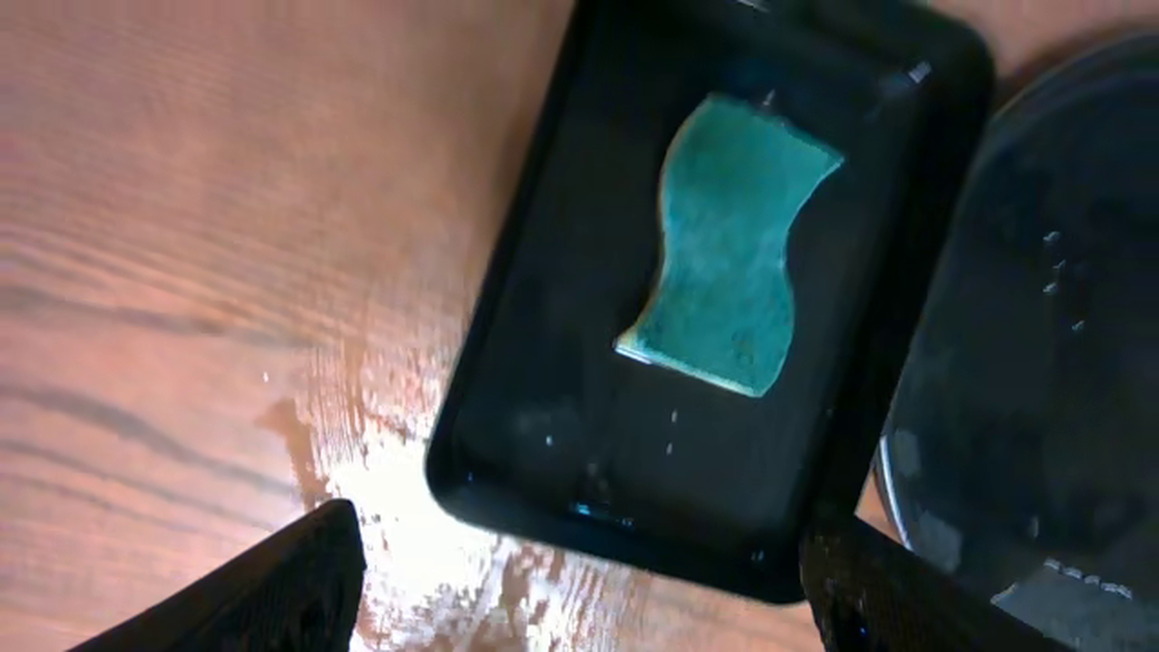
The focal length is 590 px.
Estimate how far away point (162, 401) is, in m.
0.253
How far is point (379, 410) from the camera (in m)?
0.266
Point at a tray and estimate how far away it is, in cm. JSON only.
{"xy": [602, 455], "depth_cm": 27.8}
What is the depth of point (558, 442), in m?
0.275
